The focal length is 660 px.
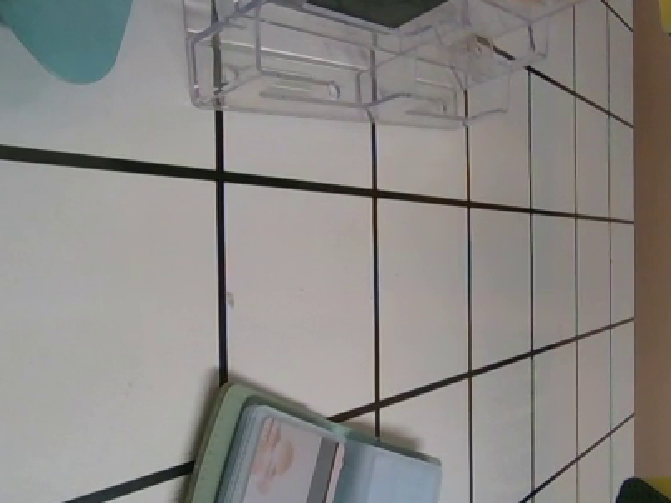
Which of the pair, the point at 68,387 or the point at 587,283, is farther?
the point at 587,283

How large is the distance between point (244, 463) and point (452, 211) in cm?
20.3

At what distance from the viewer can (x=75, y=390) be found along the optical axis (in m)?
0.183

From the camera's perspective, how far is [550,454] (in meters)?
0.502

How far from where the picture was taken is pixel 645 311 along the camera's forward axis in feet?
2.467

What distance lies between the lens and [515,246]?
1.473 feet

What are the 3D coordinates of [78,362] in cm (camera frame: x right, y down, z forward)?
(-7.5, 3.2, 18.5)

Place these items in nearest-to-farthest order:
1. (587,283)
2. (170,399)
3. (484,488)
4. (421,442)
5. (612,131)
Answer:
(170,399) < (421,442) < (484,488) < (587,283) < (612,131)

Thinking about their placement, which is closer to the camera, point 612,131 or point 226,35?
point 226,35

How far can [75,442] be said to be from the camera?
7.21 inches

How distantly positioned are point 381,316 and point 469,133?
14.0 cm

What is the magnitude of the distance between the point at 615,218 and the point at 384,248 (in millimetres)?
409

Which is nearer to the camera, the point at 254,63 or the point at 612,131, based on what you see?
the point at 254,63

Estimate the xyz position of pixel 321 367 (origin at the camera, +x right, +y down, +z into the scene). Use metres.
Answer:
(-0.006, 0.049, 0.277)

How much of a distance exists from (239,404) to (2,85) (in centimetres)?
12.8

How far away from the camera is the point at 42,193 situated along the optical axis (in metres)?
0.177

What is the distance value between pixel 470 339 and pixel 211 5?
9.73 inches

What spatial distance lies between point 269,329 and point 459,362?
0.165 metres

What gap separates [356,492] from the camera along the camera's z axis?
0.275m

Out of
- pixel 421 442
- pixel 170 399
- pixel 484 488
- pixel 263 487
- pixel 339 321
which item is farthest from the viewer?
pixel 484 488

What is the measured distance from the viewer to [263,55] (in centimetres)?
24.9

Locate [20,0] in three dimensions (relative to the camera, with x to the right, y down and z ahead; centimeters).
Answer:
(-7.2, -5.8, 14.6)

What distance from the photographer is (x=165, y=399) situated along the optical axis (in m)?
0.210
